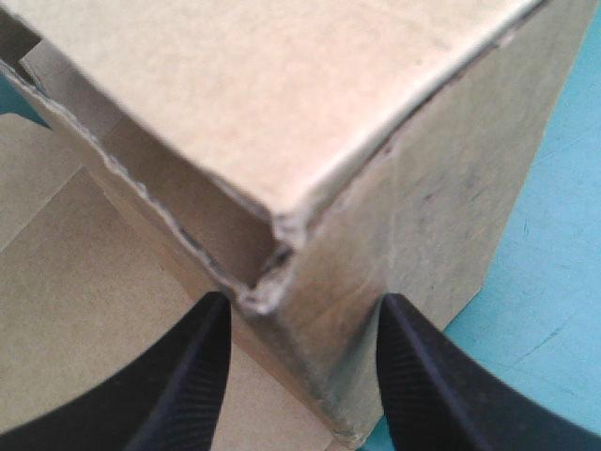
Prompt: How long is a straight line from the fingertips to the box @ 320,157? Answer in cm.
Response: Looks like 6.5 cm.

